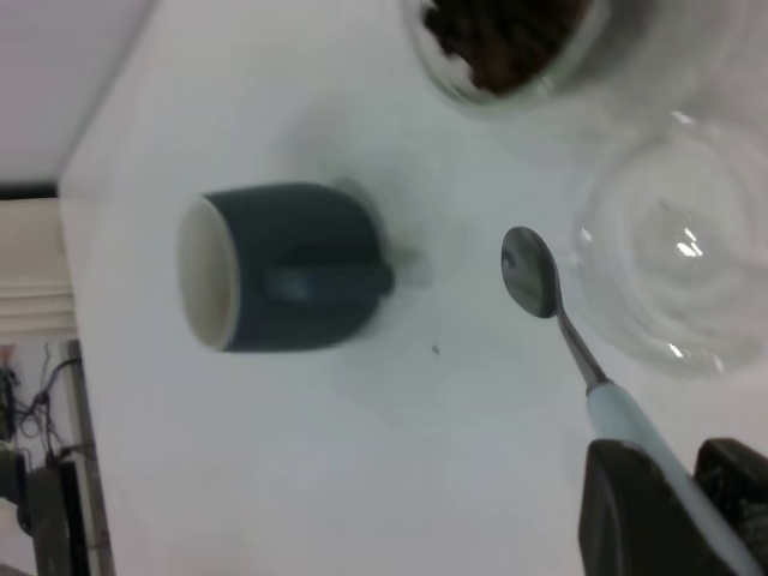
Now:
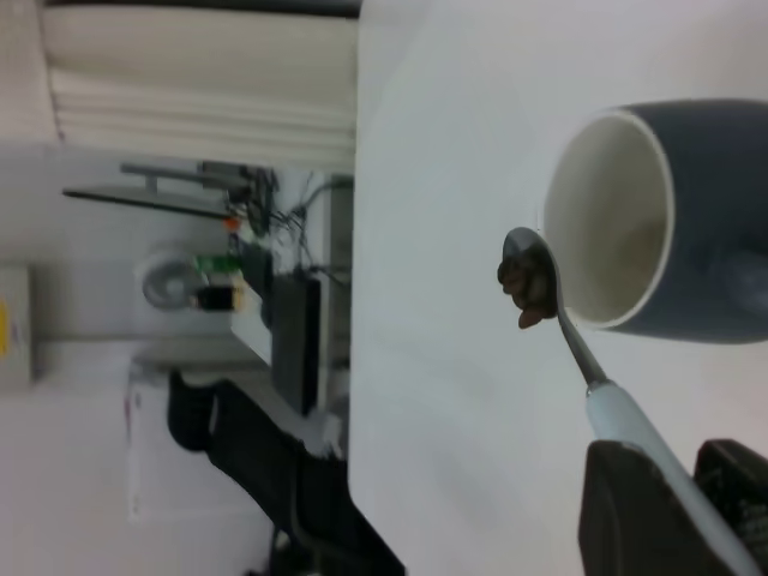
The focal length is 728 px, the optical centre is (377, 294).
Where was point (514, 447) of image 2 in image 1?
[243, 517]
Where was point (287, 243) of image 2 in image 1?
[35, 434]
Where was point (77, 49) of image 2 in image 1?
out of view
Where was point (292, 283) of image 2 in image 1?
[46, 474]
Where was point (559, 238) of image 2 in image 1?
[192, 300]
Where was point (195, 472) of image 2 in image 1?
out of view
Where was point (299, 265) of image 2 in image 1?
[50, 453]
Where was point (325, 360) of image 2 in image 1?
[93, 542]
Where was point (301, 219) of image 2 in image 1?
[45, 404]
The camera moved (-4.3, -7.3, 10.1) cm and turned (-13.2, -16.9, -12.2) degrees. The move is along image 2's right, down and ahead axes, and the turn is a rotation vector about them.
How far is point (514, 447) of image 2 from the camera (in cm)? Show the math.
Same point in image 1: (243, 517)
Lens distortion: small
With the camera's turn undone = (243, 517) rotated by (13.2, 16.9, 12.2) degrees = (436, 332)
Disparity in y = 332 − 447 = -115 px
Pixels from centre = 332 − 294 = 38 px
Depth = (focal length × move down − pixels from centre × move ahead) / disparity = (728 × (-7.3) − 38 × 10.1) / (-115) = (-5314.4 − 383.8) / (-115) = -5698.2 / (-115) = 49.5 cm
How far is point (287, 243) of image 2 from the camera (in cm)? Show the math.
Same point in image 1: (35, 434)
Lens distortion: small
With the camera's turn undone = (35, 434) rotated by (13.2, 16.9, 12.2) degrees = (270, 213)
Disparity in y = 213 − 243 = -30 px
Pixels from centre = 213 − 294 = -81 px
Depth = (focal length × move down − pixels from centre × move ahead) / disparity = (728 × (-7.3) − (-81) × 10.1) / (-30) = (-5314.4 − (-818.1)) / (-30) = -4496.3 / (-30) = 149.9 cm
